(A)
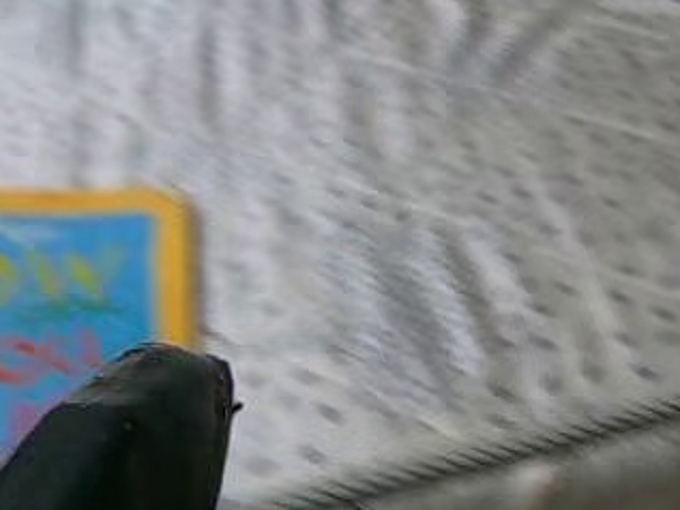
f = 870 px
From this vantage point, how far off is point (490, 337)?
31.6 centimeters.
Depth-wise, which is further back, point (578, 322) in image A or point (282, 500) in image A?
Point (578, 322) in image A.
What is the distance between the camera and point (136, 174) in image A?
41.0 centimeters.
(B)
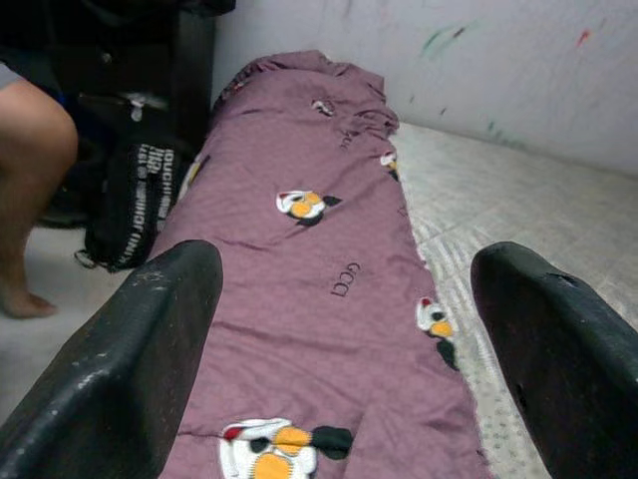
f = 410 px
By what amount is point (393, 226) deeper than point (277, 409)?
35.0 centimeters.
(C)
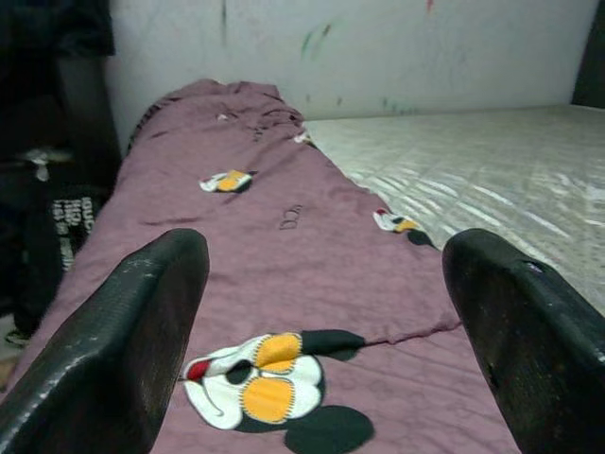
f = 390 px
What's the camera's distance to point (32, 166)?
93.3 centimeters.
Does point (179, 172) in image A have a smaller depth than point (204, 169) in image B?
Yes.
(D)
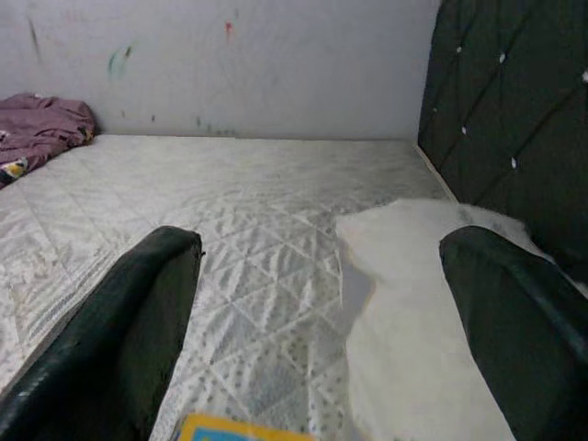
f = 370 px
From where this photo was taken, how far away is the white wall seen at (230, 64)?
132.6 centimeters.
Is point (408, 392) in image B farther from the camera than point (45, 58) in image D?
No.
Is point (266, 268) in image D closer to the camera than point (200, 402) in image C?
No.
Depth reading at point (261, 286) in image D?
66.0 centimeters.
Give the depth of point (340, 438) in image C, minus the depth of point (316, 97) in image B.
-90.7 centimeters.
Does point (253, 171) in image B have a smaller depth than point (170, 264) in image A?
No.
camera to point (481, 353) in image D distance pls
8.7 centimeters.
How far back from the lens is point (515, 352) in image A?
31.0 centimeters.
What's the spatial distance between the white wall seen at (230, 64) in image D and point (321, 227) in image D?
80.3 centimeters.
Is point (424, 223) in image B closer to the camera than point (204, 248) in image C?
No.
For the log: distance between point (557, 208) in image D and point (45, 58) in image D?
166.1 centimeters.
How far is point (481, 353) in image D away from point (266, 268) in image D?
62.9 centimeters.
